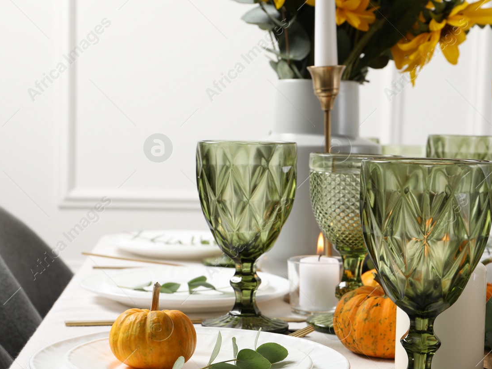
farther from camera (the textured green glass at x=424, y=263 vs the white ceramic vase at x=310, y=140): The white ceramic vase.
d(the white ceramic vase at x=310, y=140, the textured green glass at x=424, y=263): 0.52 m.
the spot at x=413, y=47 z-depth: 1.15 m.
